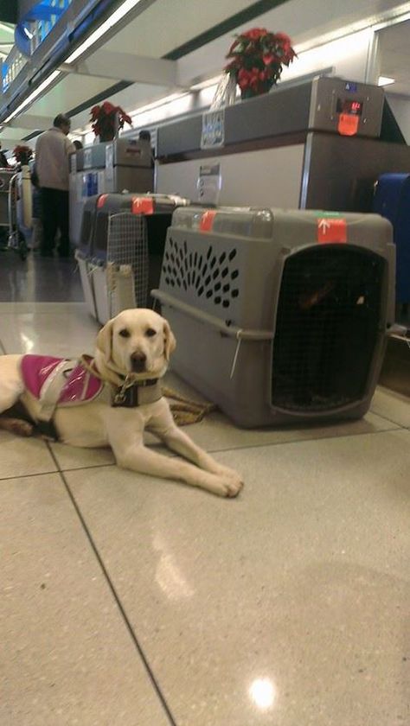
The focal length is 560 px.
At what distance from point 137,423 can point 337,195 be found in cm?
168

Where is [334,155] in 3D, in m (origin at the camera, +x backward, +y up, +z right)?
(-2.63, 0.98, 0.61)

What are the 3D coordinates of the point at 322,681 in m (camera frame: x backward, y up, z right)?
(-0.90, -0.51, 0.19)

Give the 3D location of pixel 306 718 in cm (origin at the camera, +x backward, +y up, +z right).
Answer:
(-83, -53, 15)

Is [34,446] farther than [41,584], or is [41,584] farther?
[34,446]

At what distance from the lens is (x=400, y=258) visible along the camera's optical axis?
2.57m

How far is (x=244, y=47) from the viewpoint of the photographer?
10.4 feet

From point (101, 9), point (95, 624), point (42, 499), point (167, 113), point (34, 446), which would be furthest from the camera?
point (167, 113)

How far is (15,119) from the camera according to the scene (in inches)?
585

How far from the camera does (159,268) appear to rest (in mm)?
3006

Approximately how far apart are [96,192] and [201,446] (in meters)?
4.97

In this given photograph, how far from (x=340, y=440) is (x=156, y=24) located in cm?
862

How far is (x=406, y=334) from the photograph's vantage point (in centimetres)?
242

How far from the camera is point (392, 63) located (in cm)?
699

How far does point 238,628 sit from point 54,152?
7.52 metres

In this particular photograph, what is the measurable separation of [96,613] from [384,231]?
1.47 metres

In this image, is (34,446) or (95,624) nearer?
(95,624)

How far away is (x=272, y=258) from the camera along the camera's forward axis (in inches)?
67.4

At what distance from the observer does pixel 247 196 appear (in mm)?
3139

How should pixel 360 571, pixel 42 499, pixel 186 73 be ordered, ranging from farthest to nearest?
pixel 186 73, pixel 42 499, pixel 360 571

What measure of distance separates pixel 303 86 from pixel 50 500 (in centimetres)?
220

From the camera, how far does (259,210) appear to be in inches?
68.2
